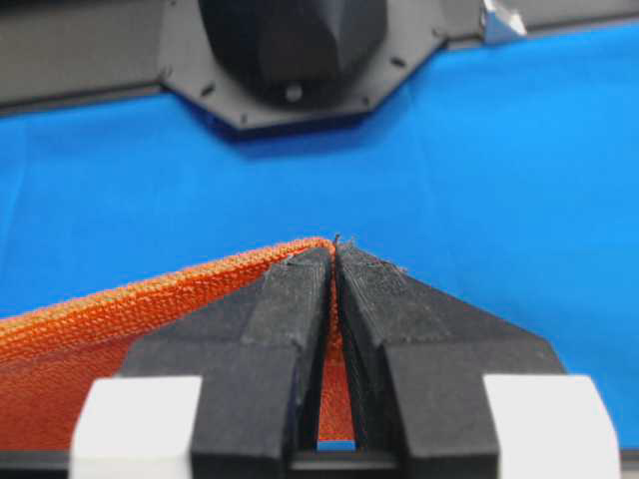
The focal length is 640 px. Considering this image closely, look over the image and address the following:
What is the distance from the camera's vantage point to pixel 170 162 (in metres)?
0.414

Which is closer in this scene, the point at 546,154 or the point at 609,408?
the point at 609,408

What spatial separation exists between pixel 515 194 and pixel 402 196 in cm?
6.5

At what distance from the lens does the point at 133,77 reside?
18.29 inches

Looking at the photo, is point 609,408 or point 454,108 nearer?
point 609,408

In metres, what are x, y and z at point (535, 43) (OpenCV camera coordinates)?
(0.156, -0.131, 0.432)

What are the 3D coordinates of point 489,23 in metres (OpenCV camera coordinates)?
(0.120, -0.140, 0.419)

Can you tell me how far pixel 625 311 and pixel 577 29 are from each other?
0.214 m

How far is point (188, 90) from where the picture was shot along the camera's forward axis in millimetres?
429

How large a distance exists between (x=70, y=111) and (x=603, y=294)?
366 millimetres

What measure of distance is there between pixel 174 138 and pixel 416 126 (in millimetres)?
160

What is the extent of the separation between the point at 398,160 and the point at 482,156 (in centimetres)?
5.1

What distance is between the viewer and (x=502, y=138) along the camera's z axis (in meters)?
0.392

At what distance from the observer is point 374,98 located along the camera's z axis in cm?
39.9

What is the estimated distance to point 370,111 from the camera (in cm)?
39.7

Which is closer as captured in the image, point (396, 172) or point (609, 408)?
point (609, 408)

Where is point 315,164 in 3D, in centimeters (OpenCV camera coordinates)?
(0.5, -4.5, 39.9)

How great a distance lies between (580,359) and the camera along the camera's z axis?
0.310m

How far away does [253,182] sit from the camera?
396mm

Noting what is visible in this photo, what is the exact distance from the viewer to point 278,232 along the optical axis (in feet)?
1.224

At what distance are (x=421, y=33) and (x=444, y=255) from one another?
6.50 inches
